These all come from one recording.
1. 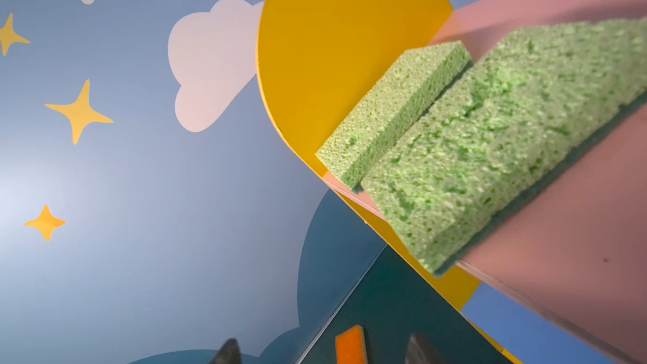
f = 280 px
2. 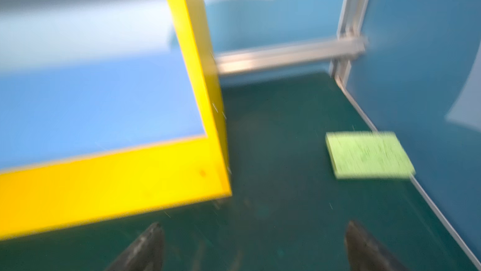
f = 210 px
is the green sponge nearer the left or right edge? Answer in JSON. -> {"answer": "right"}
